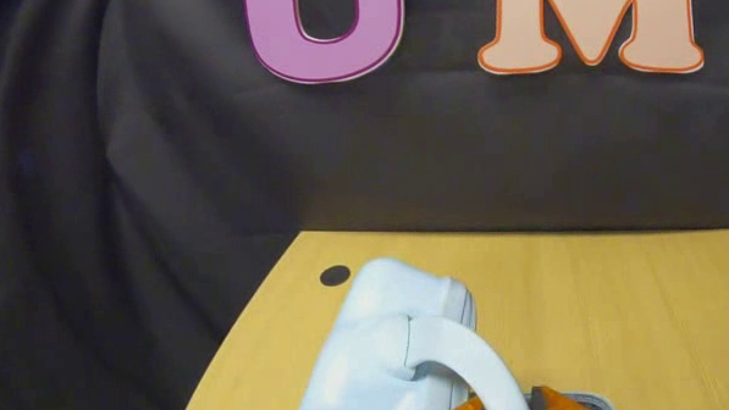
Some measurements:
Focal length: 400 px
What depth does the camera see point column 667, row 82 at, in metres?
0.43 m
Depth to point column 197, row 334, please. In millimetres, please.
938 mm
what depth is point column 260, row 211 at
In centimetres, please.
82 cm
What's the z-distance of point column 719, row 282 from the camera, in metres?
0.41 m
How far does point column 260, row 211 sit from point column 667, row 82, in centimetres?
80 cm
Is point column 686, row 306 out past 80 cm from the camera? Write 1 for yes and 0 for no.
0
